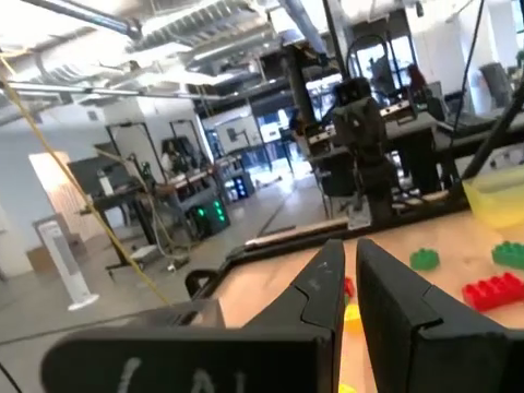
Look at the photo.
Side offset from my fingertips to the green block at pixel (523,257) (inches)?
right by 10.2 inches
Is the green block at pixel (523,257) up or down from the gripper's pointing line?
down
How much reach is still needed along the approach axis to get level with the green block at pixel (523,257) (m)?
0.308 meters
